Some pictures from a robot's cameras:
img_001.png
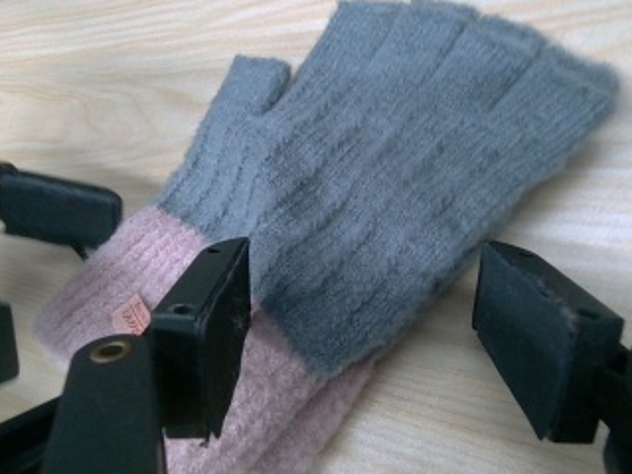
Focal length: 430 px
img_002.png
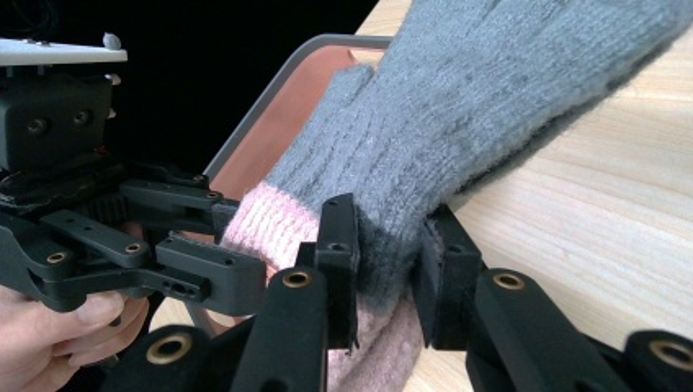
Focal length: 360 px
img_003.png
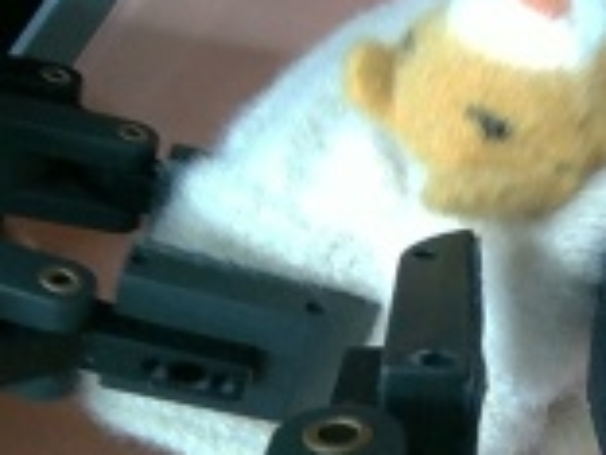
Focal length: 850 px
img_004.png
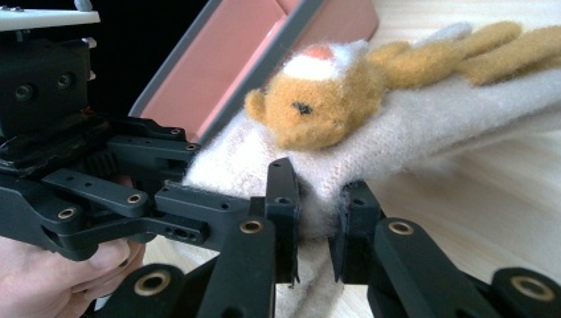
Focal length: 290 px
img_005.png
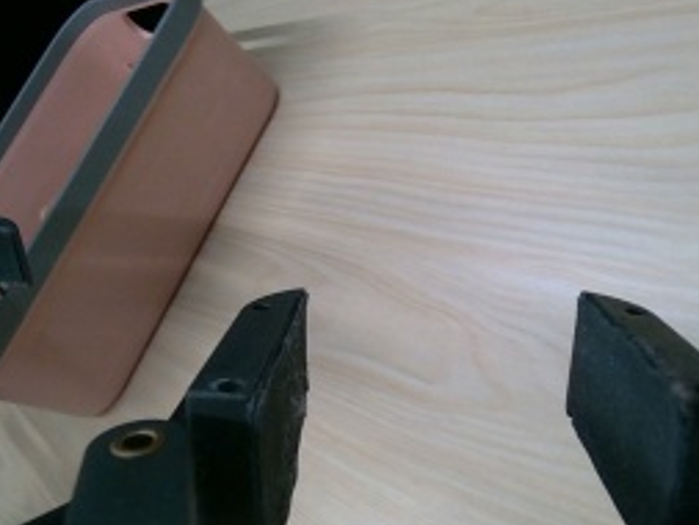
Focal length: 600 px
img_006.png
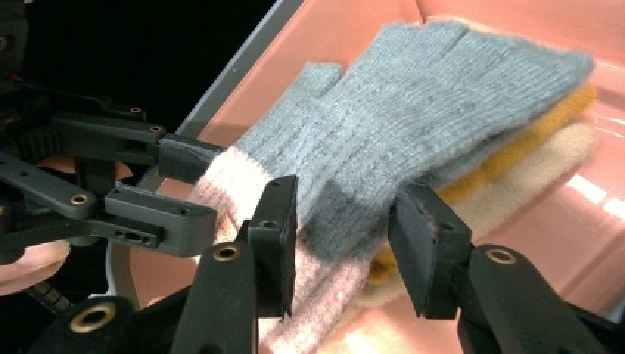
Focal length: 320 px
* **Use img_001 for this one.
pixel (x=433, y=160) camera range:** 124 millimetres
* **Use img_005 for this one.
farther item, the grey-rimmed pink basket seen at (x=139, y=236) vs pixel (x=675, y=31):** the grey-rimmed pink basket seen at (x=139, y=236)
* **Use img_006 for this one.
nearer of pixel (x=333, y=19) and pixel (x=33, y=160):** pixel (x=33, y=160)
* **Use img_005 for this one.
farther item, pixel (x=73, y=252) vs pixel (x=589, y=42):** pixel (x=73, y=252)
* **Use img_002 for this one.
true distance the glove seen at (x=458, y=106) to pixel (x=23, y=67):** 175 millimetres
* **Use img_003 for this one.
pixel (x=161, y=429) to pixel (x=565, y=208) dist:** 89 millimetres
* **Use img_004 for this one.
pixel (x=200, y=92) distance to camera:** 387 millimetres
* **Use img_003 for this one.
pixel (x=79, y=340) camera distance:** 132 millimetres
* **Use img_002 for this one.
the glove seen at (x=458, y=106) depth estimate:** 92 millimetres
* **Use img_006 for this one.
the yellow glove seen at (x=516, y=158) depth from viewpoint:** 141 millimetres
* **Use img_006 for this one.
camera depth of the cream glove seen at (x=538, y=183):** 137 millimetres
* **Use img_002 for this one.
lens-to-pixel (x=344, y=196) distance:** 106 millimetres
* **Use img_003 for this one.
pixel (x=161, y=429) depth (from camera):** 161 millimetres
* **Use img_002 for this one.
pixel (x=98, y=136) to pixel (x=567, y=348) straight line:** 205 millimetres
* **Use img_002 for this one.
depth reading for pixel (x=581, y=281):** 213 millimetres
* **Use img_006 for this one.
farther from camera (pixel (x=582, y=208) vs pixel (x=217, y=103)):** pixel (x=217, y=103)
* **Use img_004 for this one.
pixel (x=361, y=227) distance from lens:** 76 millimetres
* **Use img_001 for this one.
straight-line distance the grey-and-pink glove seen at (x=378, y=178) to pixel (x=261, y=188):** 39 millimetres
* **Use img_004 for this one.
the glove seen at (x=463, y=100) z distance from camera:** 97 millimetres
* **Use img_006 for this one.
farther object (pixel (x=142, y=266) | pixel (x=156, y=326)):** pixel (x=142, y=266)
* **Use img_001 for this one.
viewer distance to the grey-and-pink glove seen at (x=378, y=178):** 129 millimetres
